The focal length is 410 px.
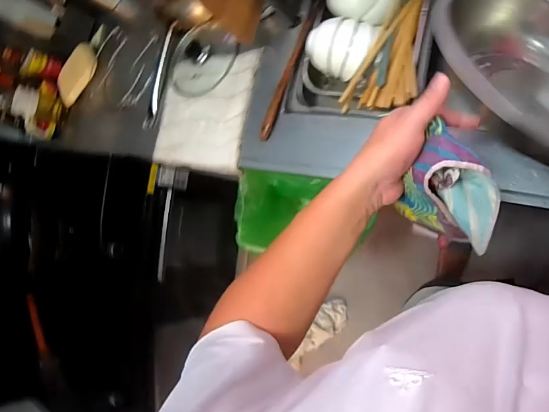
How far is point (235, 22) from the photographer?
2.163 ft

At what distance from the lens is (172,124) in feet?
2.851

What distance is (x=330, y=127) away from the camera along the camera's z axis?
0.694 metres

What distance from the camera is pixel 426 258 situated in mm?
1364

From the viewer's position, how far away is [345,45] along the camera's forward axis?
657mm

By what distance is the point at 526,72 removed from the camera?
505 millimetres

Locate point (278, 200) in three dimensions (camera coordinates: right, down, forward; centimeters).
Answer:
(0.9, -1.2, 90.5)

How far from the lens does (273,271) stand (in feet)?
1.294

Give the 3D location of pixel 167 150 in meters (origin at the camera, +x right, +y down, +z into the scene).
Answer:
(-0.241, -0.119, 0.872)

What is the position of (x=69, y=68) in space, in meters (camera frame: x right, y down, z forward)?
(-0.643, -0.392, 1.062)

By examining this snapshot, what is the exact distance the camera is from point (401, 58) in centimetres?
64.0

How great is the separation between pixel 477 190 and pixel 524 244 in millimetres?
971

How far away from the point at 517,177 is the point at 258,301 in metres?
0.430

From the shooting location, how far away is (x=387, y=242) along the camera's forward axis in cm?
144.8

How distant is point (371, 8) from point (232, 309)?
0.586m
